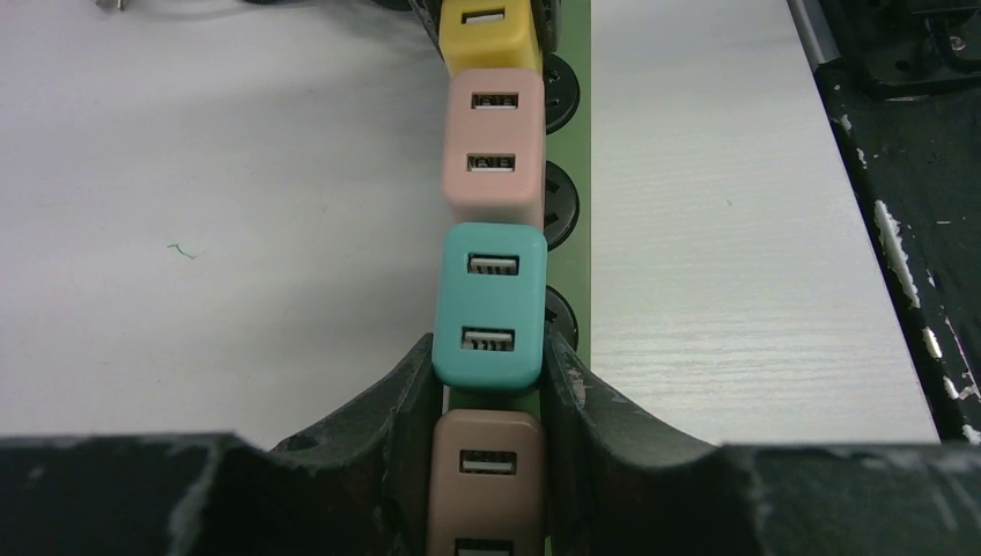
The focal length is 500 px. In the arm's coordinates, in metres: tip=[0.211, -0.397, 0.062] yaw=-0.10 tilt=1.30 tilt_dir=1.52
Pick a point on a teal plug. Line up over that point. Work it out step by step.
Teal plug: pixel (488, 335)
Going straight down, the gripper lands at: (491, 342)
Gap right in the picture ~ 0.006 m
Gap up in the picture ~ -0.008 m
Picture right, in the arm's axes = (cos(yaw), sin(yaw)) = (cos(-0.10), sin(-0.10)) = (0.995, -0.100)
Picture up, in the arm's axes = (-sin(yaw), cos(yaw)) = (0.100, 0.995)
Move = gap right * picture right + gap up * picture up = 0.006 * (0.995, -0.100) + (-0.008) * (0.100, 0.995) = (0.005, -0.009) m
New position = tip + move = (0.211, -0.397) + (0.005, -0.009) = (0.216, -0.406) m
Distance to move = sqrt(0.005**2 + (-0.009)**2) = 0.010 m
Lined up before moving (within 0.02 m)? 0.010 < 0.02, so yes
